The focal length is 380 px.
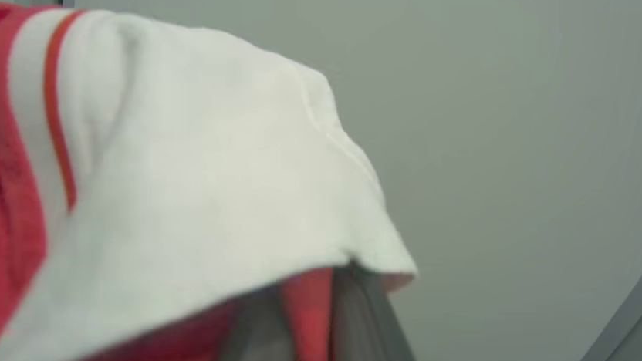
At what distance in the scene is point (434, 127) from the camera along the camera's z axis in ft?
1.746

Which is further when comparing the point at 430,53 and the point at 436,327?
the point at 436,327

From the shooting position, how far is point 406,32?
0.496 meters

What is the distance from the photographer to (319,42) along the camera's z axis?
0.527 meters

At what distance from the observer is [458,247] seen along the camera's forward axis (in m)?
0.581

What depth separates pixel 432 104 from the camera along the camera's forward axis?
522 mm

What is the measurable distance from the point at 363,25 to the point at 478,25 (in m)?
0.145

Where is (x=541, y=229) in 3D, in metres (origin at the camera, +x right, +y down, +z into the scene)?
(0.306, 0.068, 0.542)

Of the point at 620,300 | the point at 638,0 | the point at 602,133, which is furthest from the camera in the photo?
the point at 620,300

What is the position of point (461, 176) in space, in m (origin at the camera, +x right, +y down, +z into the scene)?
(0.198, -0.006, 0.547)

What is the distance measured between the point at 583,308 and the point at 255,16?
63.4cm

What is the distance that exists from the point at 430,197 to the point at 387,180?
0.214ft

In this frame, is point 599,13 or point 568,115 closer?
point 599,13

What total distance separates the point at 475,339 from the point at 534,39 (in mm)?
453

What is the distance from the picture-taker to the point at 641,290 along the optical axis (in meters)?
0.535

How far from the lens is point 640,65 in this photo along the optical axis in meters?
0.447

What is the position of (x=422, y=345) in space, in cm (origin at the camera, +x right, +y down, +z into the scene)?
(16.8, 27.5, 65.1)

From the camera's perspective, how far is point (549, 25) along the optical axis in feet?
1.489

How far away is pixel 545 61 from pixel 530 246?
10.05 inches

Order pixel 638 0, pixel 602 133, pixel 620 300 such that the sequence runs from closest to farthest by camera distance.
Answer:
pixel 638 0 < pixel 602 133 < pixel 620 300

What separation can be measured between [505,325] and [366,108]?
39.6 centimetres

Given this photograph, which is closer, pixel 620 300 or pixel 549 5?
pixel 549 5

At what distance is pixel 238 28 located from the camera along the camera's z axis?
0.549 metres
